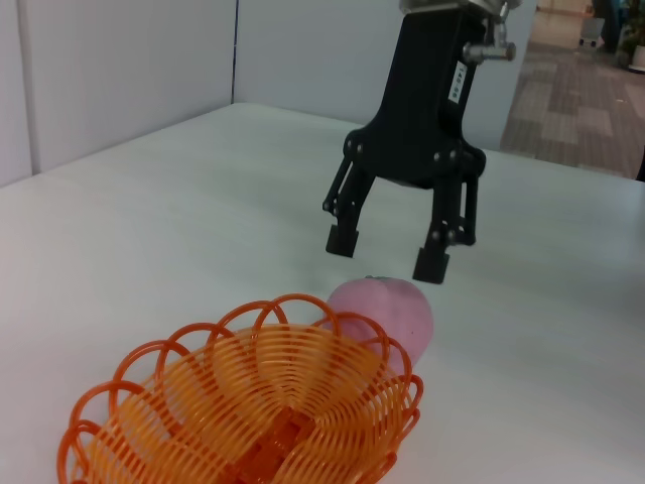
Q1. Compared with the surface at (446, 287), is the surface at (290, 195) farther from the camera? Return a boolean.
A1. true

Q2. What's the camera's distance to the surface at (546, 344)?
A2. 0.426 metres

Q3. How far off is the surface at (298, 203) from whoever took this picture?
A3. 0.602 metres

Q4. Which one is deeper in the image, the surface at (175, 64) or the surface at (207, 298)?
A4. the surface at (175, 64)

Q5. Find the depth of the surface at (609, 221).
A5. 0.652 metres

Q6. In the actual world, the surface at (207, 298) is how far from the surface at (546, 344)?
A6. 0.237 metres

